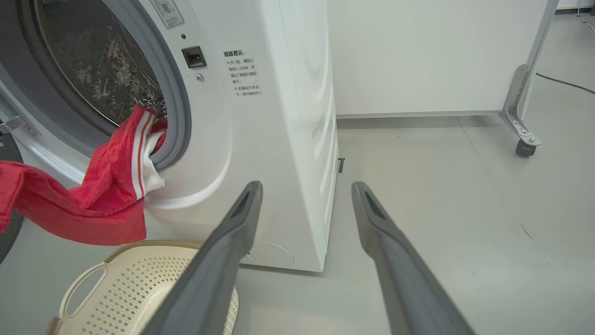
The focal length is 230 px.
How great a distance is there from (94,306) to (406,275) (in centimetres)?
62.2

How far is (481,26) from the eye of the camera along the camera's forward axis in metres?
0.654

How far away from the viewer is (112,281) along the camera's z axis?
0.491 metres

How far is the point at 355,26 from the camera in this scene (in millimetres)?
735

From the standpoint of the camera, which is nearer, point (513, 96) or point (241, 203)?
point (241, 203)

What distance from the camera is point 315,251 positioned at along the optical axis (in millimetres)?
454

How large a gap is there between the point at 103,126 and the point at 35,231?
0.808 meters

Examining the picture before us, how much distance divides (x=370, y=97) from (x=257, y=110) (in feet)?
2.456

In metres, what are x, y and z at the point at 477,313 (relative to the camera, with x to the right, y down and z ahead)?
(0.361, 0.252, 0.420)

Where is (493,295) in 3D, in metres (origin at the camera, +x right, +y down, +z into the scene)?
(0.409, 0.227, 0.438)

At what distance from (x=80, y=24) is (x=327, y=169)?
22.67 inches

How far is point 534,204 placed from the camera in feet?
1.869

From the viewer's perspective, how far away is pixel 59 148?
43.3cm

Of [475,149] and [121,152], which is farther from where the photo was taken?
[475,149]

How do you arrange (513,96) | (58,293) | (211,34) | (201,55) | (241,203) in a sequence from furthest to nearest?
1. (513,96)
2. (58,293)
3. (201,55)
4. (211,34)
5. (241,203)

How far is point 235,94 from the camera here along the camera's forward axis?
255 millimetres

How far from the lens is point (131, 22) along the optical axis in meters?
0.243

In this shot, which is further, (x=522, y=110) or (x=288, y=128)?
(x=522, y=110)

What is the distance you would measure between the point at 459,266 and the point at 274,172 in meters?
0.481

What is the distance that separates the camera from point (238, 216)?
8.9 centimetres

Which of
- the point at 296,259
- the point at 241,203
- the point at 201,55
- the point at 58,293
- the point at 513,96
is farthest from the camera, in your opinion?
the point at 513,96

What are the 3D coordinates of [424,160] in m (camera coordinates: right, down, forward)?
(0.462, -0.078, 0.783)

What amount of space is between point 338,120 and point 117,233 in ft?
3.211
